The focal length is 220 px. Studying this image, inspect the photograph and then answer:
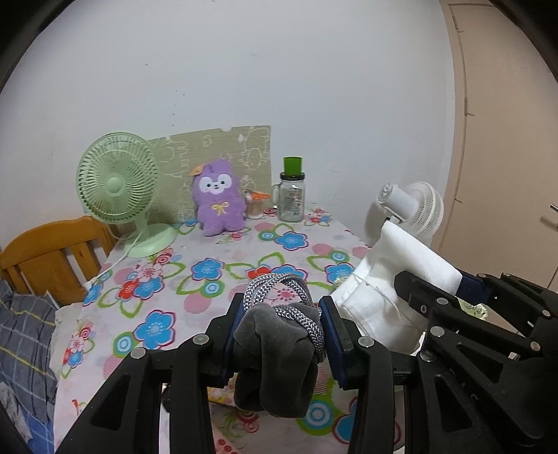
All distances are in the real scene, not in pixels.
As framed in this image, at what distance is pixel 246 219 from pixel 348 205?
435 mm

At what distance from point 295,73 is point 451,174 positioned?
1001 millimetres

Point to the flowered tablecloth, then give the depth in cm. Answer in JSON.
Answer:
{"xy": [209, 279], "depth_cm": 41.4}

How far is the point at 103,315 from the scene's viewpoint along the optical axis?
30.1 centimetres

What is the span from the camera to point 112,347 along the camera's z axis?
24.7 cm

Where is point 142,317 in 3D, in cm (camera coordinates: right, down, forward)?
(-25.2, 13.3, 31.5)

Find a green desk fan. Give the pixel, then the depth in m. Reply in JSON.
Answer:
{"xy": [118, 192], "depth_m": 0.350}

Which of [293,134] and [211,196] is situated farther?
[293,134]

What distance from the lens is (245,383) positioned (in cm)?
7.9

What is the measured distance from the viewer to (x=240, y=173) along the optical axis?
25.71 inches

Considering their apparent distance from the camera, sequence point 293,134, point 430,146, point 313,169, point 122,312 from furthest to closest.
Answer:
1. point 430,146
2. point 313,169
3. point 293,134
4. point 122,312

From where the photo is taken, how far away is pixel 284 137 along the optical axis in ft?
2.090

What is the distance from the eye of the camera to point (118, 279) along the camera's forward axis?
397 millimetres

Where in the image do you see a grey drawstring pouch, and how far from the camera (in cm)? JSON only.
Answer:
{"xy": [275, 353], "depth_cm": 7.7}

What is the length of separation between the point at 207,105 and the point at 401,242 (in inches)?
24.99

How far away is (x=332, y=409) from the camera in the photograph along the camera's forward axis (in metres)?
0.198

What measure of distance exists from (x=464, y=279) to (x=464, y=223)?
1.188 m

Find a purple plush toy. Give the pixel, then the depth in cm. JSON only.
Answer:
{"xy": [218, 199], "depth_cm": 55.0}

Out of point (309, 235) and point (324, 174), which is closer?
point (309, 235)

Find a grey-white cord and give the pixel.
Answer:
[279, 286]

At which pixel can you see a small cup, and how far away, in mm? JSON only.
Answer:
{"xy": [256, 204], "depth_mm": 631}

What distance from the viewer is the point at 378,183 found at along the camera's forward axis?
83.5cm

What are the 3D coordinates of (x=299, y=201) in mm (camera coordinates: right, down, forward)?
(53, -121, 605)
